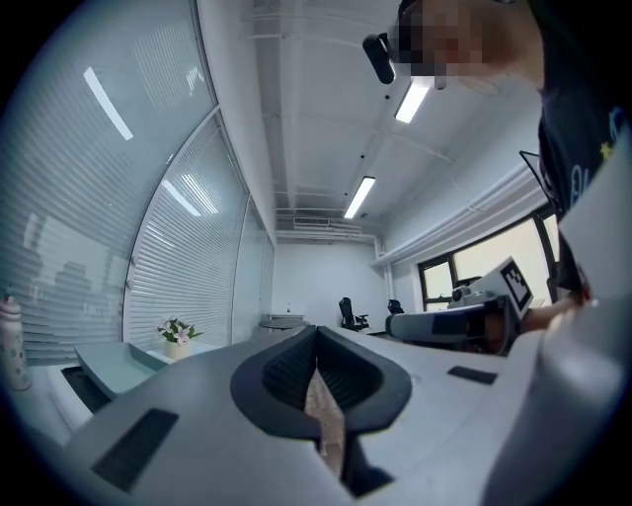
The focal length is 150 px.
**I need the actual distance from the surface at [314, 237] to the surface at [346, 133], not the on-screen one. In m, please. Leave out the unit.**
2.63

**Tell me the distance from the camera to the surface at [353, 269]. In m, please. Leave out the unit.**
4.23

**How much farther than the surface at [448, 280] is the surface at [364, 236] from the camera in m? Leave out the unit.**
1.67

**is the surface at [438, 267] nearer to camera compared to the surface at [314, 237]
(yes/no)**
Yes

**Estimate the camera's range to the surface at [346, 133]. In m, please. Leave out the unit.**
2.08

